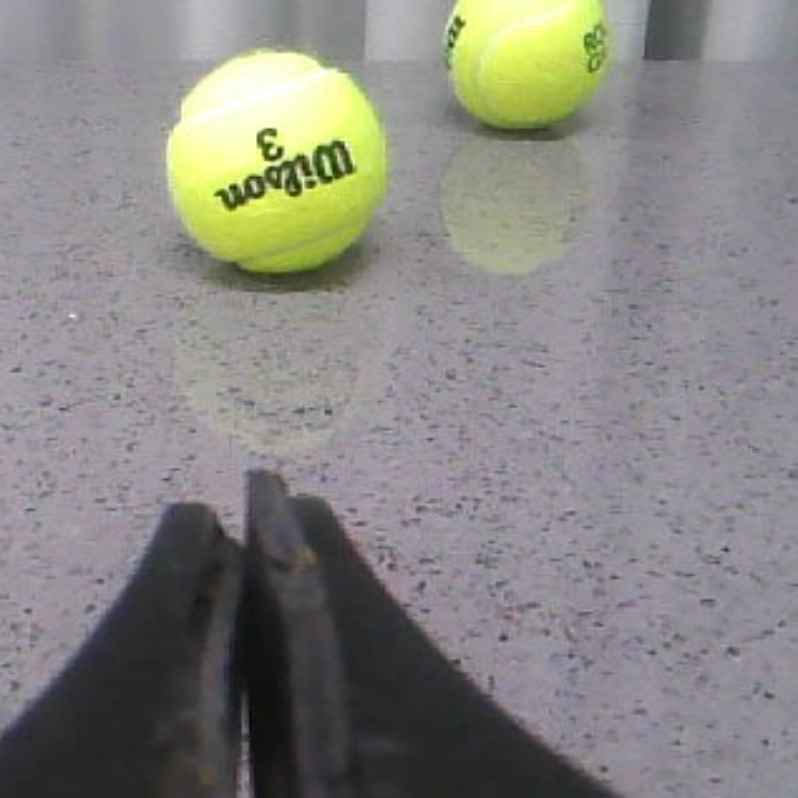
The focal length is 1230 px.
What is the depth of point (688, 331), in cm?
34.8
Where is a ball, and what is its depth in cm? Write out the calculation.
Location: (278, 144)
Opposite edges: (276, 51), (276, 273)
Apparent span = 273 - 51 = 222 px
True span: about 6.7 cm
Distance from the camera = focal length * true span / apparent span = 1230 * 6.7 / 222 = 37.1 cm
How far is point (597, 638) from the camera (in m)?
0.231
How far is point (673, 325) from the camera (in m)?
0.352
